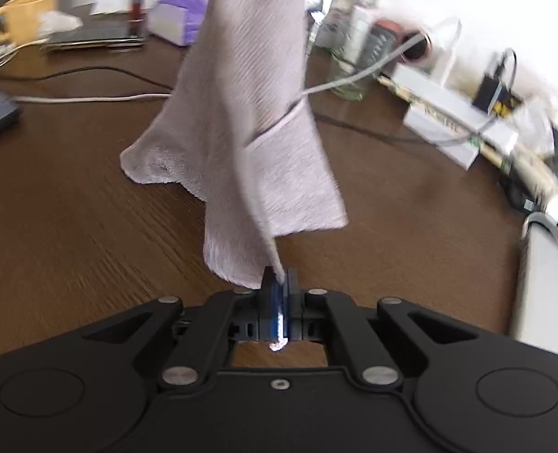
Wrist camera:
[request] The surface at (402, 15) is less than 80 cm from camera, true? Yes or no?
[reply] yes
[request] The surface at (170, 9) is less than 90 cm from camera, true? Yes or no?
[reply] yes
[request] The surface at (353, 44) is less than 70 cm from camera, true? Yes or no?
[reply] yes
[request] The surface at (341, 259) is less than 60 cm from camera, true? Yes or no?
[reply] yes
[request] The surface at (27, 316) is less than 30 cm from camera, true? Yes or no?
[reply] yes
[request] The surface at (147, 354) is less than 20 cm from camera, true? Yes or no?
[reply] yes
[request] Tell me if the surface at (170, 387) is nearer to the camera than 2 cm. Yes or no?
[reply] no
[request] Q: distance between the surface at (341, 259) and the surface at (27, 316)?
[reply] ~27.2 cm
